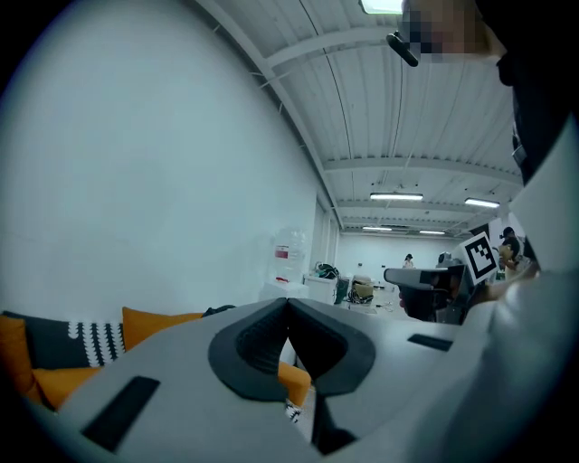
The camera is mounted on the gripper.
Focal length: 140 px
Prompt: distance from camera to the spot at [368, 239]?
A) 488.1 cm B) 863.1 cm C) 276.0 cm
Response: A

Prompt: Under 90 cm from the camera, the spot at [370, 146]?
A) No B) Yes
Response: A

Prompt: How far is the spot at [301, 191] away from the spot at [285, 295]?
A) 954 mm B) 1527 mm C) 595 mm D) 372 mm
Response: B

